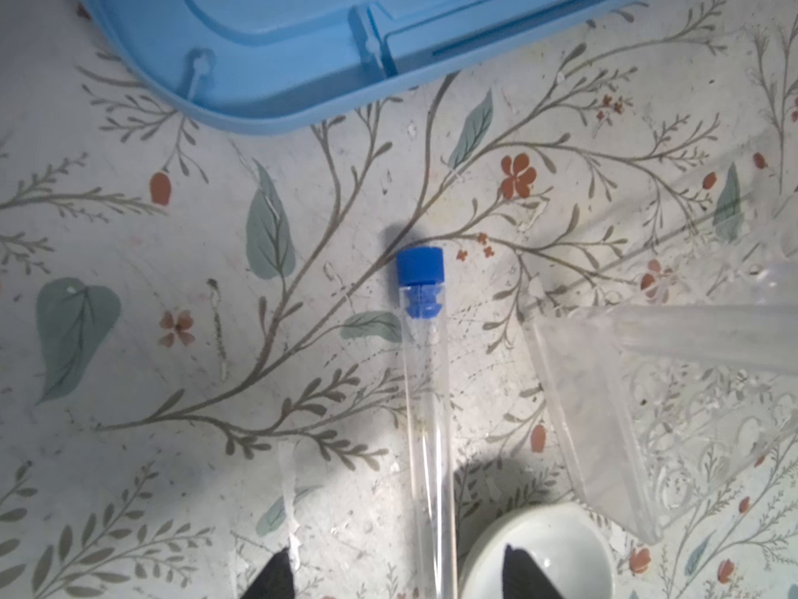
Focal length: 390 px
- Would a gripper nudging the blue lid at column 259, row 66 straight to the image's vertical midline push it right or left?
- Right.
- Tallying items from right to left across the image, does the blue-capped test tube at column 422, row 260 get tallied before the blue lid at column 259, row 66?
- Yes.
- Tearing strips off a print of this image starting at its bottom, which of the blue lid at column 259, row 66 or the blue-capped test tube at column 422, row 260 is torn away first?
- The blue-capped test tube.
